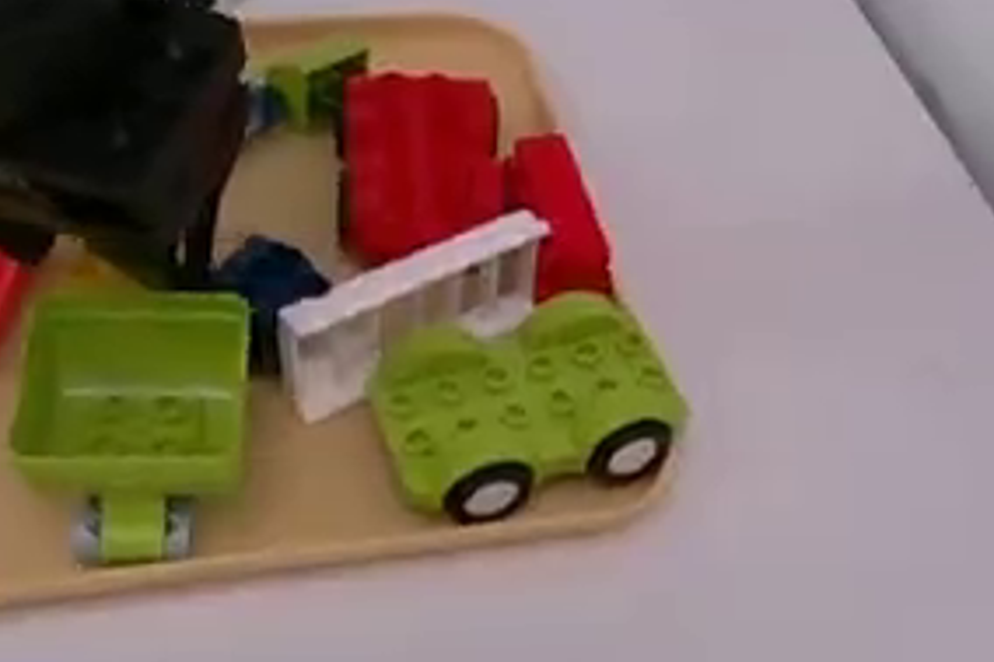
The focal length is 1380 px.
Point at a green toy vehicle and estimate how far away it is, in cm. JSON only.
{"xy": [481, 418], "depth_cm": 42.9}
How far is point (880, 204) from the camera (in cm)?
56.0
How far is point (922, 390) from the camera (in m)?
0.494
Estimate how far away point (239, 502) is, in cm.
42.4
